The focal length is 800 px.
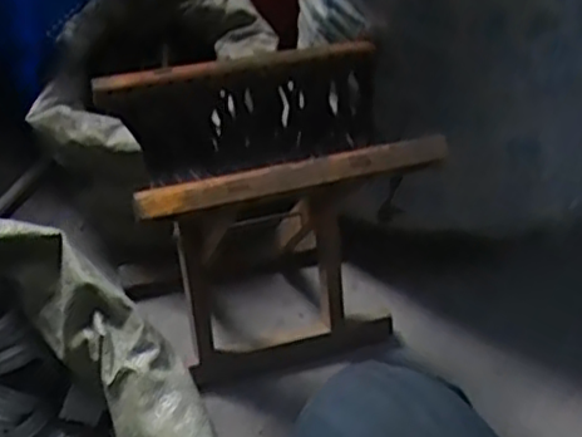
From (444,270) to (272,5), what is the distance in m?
0.515

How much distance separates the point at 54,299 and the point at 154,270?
0.491 metres

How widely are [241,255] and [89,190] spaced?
9.10 inches

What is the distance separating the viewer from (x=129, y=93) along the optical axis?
2.837ft

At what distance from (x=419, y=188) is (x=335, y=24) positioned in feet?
0.840

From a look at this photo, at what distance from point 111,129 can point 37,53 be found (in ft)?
0.925

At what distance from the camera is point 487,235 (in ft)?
3.813

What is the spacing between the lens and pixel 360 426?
0.458 m

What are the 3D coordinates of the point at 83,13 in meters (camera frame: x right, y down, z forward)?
(-0.323, -0.319, 1.236)

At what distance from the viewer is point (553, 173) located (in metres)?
1.099

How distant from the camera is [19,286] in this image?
62.1 centimetres

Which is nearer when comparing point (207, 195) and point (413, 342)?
point (207, 195)

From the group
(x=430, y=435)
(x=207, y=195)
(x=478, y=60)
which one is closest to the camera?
(x=430, y=435)

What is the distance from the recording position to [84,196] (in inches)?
43.14

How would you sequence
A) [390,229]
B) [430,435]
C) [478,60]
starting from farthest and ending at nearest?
[390,229] > [478,60] > [430,435]

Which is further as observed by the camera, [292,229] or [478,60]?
[292,229]

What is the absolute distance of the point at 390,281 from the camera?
128.2cm

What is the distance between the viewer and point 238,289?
1102 mm

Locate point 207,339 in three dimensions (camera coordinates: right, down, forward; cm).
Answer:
(-10.4, 15.1, 99.8)

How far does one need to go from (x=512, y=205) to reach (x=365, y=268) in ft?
0.848

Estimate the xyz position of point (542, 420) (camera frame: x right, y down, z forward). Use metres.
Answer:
(0.309, 0.248, 0.991)

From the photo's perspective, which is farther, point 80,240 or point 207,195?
point 80,240

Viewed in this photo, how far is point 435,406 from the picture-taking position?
46.1cm
